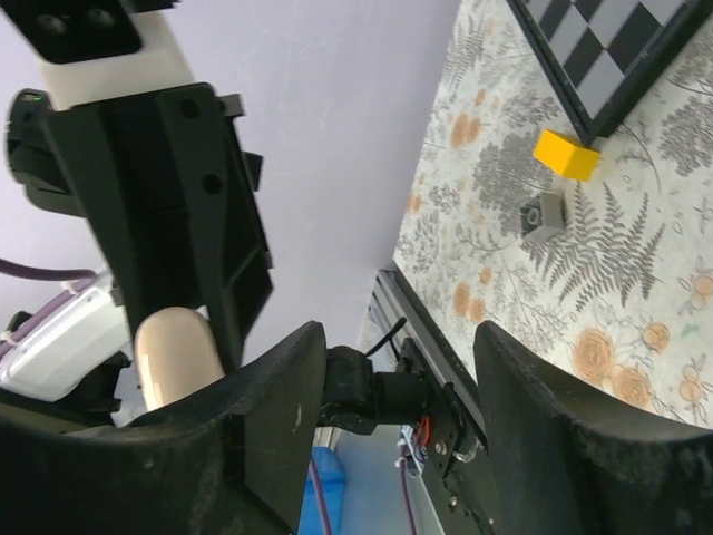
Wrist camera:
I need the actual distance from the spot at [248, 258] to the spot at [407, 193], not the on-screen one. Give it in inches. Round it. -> 24
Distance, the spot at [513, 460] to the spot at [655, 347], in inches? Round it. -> 9
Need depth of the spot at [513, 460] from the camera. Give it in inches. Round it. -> 4
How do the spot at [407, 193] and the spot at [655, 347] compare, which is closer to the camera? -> spot at [655, 347]
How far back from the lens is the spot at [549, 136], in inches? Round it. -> 15
